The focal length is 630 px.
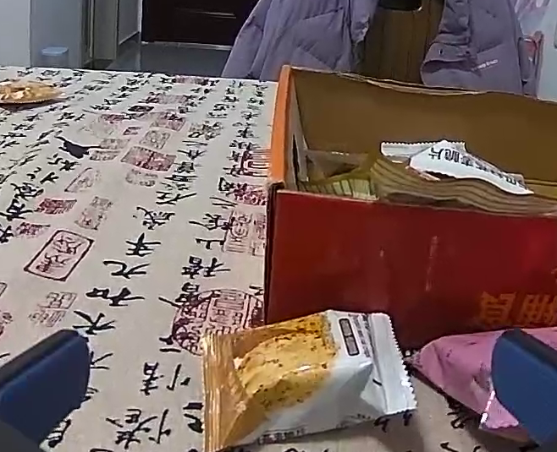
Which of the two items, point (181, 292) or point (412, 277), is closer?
point (412, 277)

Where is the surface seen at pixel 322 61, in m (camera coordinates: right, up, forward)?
(0.083, 0.314, 1.180)

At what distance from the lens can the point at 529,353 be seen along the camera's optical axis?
12.3cm

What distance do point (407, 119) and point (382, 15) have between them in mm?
837

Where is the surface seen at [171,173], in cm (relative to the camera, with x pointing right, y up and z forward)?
(-7.2, 3.5, 42.3)

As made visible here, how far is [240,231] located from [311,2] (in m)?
0.918

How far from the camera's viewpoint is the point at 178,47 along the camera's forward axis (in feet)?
14.646

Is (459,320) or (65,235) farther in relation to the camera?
(65,235)

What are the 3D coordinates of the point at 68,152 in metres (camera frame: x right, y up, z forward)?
(-0.153, 0.052, 0.442)

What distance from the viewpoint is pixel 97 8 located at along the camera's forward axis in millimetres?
3603

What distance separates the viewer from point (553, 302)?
0.252 metres

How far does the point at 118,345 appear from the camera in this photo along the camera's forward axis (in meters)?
0.252

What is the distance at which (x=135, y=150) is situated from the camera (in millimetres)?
450

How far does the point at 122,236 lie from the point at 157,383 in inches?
4.85

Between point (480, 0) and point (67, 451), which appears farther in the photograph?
point (480, 0)

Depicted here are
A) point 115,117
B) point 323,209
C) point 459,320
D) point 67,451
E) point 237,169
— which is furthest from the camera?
point 115,117

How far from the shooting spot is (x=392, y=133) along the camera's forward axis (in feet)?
1.487

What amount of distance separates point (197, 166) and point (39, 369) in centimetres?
33.4

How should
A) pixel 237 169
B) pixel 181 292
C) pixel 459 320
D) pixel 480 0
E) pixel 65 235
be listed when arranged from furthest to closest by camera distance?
pixel 480 0, pixel 237 169, pixel 65 235, pixel 181 292, pixel 459 320

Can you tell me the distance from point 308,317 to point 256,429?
49 mm

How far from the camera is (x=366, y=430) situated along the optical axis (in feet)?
0.725

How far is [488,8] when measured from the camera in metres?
1.164

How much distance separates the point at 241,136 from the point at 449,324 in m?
0.293
